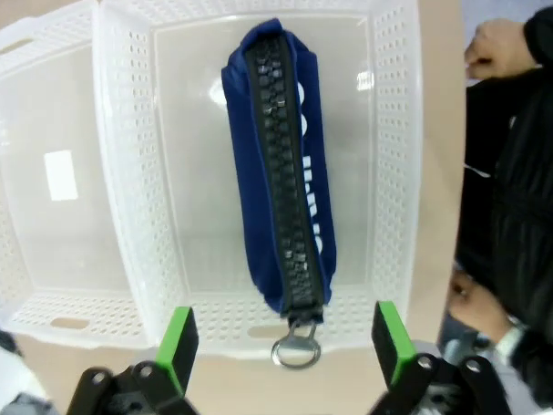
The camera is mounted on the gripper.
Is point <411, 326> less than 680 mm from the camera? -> yep
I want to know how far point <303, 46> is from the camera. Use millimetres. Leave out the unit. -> 235
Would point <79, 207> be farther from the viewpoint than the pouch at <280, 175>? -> yep
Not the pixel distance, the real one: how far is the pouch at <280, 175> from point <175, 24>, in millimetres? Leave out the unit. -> 173
